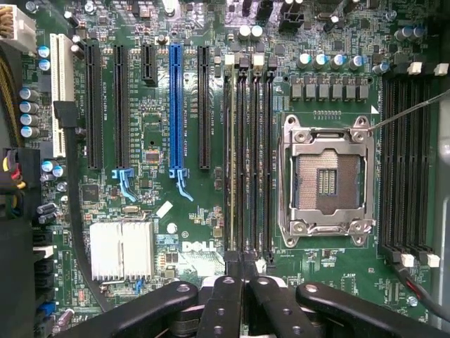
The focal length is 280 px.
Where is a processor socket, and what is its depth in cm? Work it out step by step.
Pixel: (325, 163)
Endpoints: (325, 235), (326, 128)
Size in pixels = √((326 - 325)² + (235 - 128)²) = 107 px
Physical size ≈ 8.2 cm
Depth = focal length × physical size / size in pixels = 280 × 8.2 / 107 = 21.5 cm
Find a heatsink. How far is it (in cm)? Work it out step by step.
Pixel: (121, 244)
Endpoints: (91, 251), (152, 251)
Size in pixels = 152 - 91 = 61 px
Physical size ≈ 4.5 cm
Depth = focal length × physical size / size in pixels = 280 × 4.5 / 61 = 20.7 cm
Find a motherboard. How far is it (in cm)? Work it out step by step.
Pixel: (228, 113)
Endpoints: (41, 162), (434, 162)
Size in pixels = 434 - 41 = 393 px
Physical size ≈ 30.4 cm
Depth = focal length × physical size / size in pixels = 280 × 30.4 / 393 = 21.7 cm
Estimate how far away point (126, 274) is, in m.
0.204
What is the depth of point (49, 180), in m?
0.205
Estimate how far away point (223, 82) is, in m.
0.210
